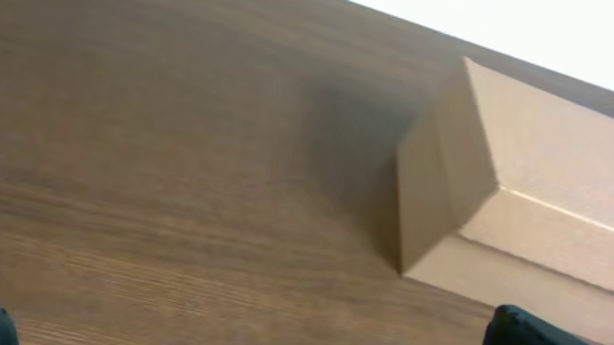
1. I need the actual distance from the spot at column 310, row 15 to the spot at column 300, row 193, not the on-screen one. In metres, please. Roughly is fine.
That's roughly 0.27m.
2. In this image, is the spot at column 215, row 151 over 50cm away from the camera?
No.
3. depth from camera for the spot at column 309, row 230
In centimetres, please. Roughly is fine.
Looks like 33cm.
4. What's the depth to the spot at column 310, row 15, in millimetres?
Around 543mm.
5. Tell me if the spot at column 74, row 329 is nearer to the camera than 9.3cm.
No.
